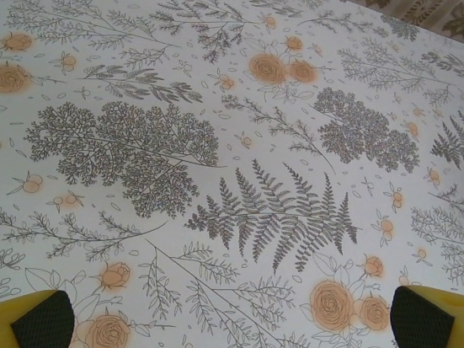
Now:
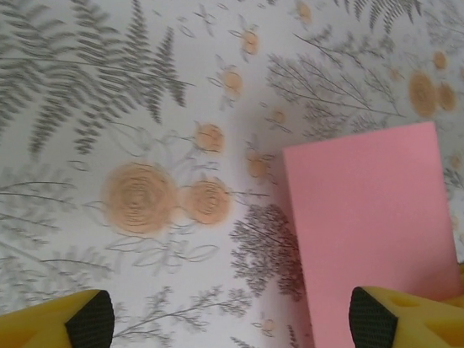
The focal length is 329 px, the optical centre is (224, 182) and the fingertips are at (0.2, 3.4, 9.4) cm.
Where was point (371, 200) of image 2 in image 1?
out of view
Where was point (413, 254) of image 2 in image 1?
out of view
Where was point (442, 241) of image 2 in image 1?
out of view
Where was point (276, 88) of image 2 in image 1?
[418, 231]
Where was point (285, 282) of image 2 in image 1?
out of view
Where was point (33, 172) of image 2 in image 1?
[273, 281]
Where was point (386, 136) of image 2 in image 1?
out of view
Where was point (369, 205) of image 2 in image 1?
out of view
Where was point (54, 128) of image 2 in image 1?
[284, 254]
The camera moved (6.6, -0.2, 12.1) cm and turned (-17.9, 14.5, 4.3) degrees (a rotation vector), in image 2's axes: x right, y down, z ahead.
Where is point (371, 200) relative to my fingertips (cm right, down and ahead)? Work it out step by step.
Match in image 1: out of view, so can't triangulate
Depth by eye ≈ 17.3 cm
Right of the camera = (x - centre x) × depth / focal length = (371 - 224) × 17.3 / 329 = 7.7 cm
Down from the camera = (y - centre y) × depth / focal length = (200 - 182) × 17.3 / 329 = 0.9 cm
From the fingertips = (right, down, depth) - fingertips = (7.7, 0.9, 17.3) - (0.2, 3.4, 9.4) = (7.5, -2.5, 7.9) cm
If I closed now, would that point be between the fingertips? no
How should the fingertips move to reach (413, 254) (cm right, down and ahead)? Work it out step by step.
Match in image 1: out of view, so can't triangulate
Depth by eye ≈ 17.3 cm
Right of the camera = (x - centre x) × depth / focal length = (413 - 224) × 17.3 / 329 = 9.9 cm
Down from the camera = (y - centre y) × depth / focal length = (254 - 182) × 17.3 / 329 = 3.8 cm
From the fingertips = (right, down, depth) - fingertips = (9.9, 3.8, 17.3) - (0.2, 3.4, 9.4) = (9.7, 0.4, 7.9) cm
If I closed now, would that point be between the fingertips? no
